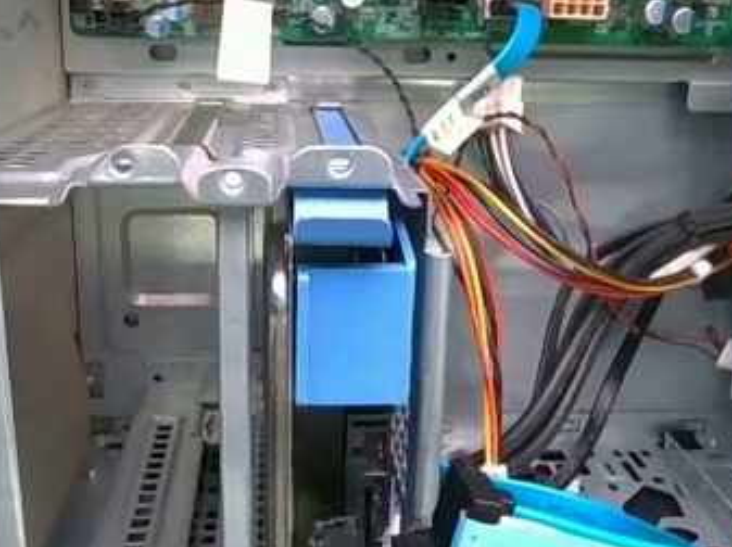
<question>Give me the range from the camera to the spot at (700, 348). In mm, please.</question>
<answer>I'd say 336mm.</answer>
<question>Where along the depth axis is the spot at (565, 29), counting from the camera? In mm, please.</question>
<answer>Approximately 286mm.</answer>
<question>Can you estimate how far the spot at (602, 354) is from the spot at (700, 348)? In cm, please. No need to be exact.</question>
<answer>4cm or so.</answer>
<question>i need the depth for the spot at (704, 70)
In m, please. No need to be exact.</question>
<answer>About 0.30m from the camera.</answer>
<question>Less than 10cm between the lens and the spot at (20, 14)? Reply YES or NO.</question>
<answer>NO.</answer>
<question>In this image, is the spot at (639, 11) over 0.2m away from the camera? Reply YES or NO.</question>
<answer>YES.</answer>
